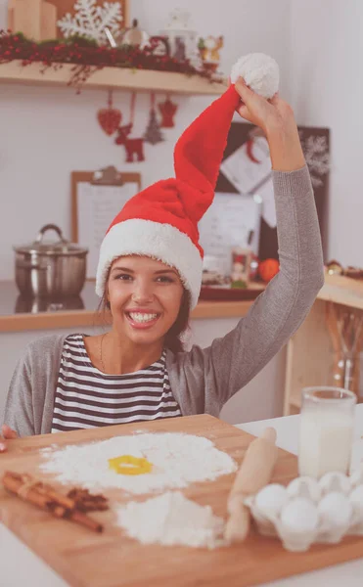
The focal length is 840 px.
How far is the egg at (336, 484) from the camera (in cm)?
91.7
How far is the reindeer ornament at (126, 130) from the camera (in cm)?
322.9
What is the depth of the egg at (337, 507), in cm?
83.5
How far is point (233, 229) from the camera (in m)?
3.350
